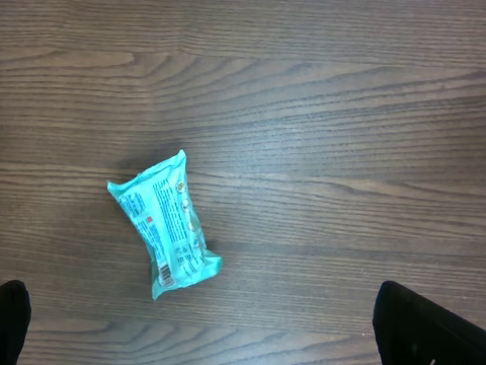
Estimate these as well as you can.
In gripper-forward terms, how far away is the crinkly teal packet near [152, 198] from the tips? 208mm
Lateral offset, tool tip to the crinkly teal packet near [152, 198]? left 42mm
